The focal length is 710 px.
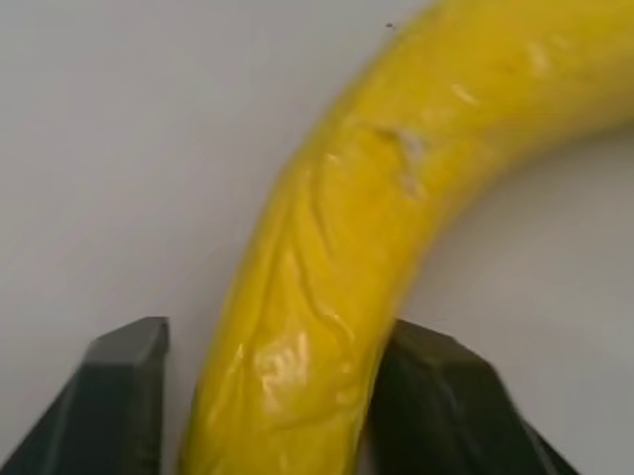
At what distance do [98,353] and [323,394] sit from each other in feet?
0.084

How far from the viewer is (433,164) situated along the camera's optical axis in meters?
0.082

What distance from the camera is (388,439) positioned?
8.2cm

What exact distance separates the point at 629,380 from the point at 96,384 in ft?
0.231

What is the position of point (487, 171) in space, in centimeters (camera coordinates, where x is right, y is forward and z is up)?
(2.0, 8.9, 0.8)

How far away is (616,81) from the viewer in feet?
0.302

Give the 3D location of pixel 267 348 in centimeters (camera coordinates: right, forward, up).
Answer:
(-0.5, 7.1, -1.1)

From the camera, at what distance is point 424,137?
0.266 feet

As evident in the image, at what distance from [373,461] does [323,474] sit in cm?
2.0

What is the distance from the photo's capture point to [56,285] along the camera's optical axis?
103 millimetres

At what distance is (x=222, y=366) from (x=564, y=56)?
5.3 centimetres

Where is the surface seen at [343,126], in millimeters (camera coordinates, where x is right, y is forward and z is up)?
(3, 82, 12)

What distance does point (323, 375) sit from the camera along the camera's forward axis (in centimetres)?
7.1

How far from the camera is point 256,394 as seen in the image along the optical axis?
0.070 metres

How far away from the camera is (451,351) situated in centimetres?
7.9

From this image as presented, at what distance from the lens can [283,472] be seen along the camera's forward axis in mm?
68
